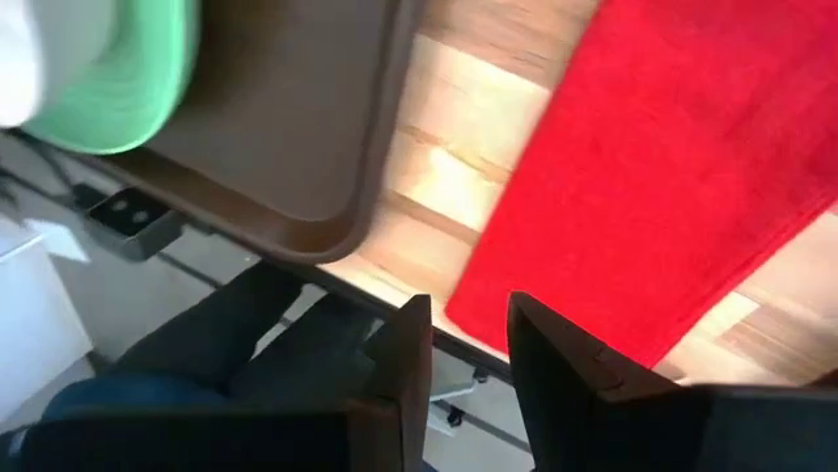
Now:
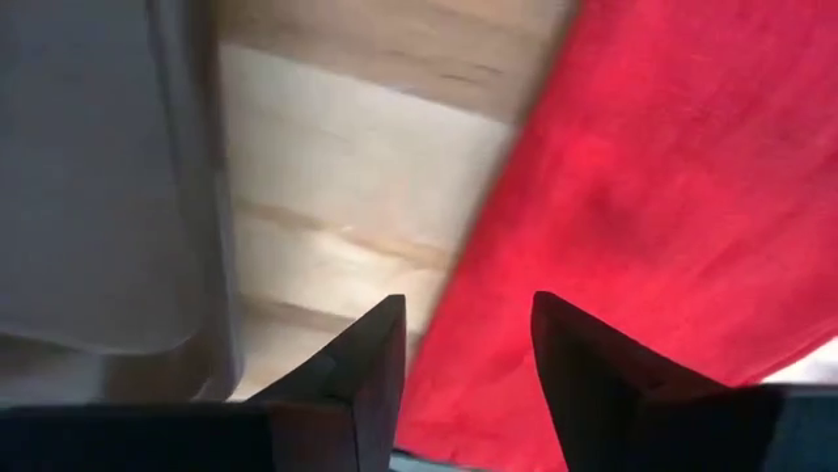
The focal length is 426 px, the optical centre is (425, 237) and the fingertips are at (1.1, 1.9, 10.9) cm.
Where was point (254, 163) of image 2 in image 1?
[411, 98]
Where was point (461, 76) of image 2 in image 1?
[523, 59]
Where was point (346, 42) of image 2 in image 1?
[470, 37]
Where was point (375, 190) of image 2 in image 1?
[472, 124]
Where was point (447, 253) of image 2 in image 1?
[505, 172]
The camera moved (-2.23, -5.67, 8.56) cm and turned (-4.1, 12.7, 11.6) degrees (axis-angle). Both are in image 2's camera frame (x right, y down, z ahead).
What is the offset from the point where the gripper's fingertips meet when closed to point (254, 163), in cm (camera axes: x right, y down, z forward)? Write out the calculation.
Match in image 1: (411, 98)
Lens distortion: small
With the camera's turn undone = (411, 98) rotated by (4.1, -12.7, -11.6) degrees = (280, 73)
Shift in y = 73 - 163 = -90 px
Pixels from centre = 73 - 237 = -164 px
Depth = (focal length * move down - pixels from centre * move ahead) / shift = (426 * (-5.67) - (-164) * 8.56) / (-90) = (-2415.42 - (-1403.84)) / (-90) = -1011.58 / (-90) = 11.2 cm
Right of the camera = (x - centre x) * depth / focal length = (254 - 425) * 11.2 / 426 = -4.5 cm
Down from the camera = (y - centre y) * depth / focal length = (163 - 237) * 11.2 / 426 = -1.9 cm
Offset = (right, down, depth) - fingertips = (-4.5, -1.9, 11.2) - (1.1, 1.9, 10.9) = (-5.6, -3.8, 0.3) cm
Is that point where the fingertips would close? no
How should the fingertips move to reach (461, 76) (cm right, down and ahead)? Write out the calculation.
Match in image 1: (523, 59)
Lens distortion: small
With the camera's turn undone = (523, 59) rotated by (4.1, -12.7, -11.6) degrees = (388, 19)
Shift in x = 388 - 461 = -73 px
Pixels from centre = 388 - 425 = -37 px
Depth = (focal length * move right - pixels from centre * move ahead) / shift = (426 * (-2.23) - (-37) * 8.56) / (-73) = (-949.98 - (-316.72)) / (-73) = -633.26 / (-73) = 8.7 cm
Right of the camera = (x - centre x) * depth / focal length = (461 - 425) * 8.7 / 426 = 0.7 cm
Down from the camera = (y - centre y) * depth / focal length = (76 - 237) * 8.7 / 426 = -3.3 cm
Offset = (right, down, depth) - fingertips = (0.7, -3.3, 8.7) - (1.1, 1.9, 10.9) = (-0.4, -5.2, -2.2) cm
Is that point where the fingertips would close? no
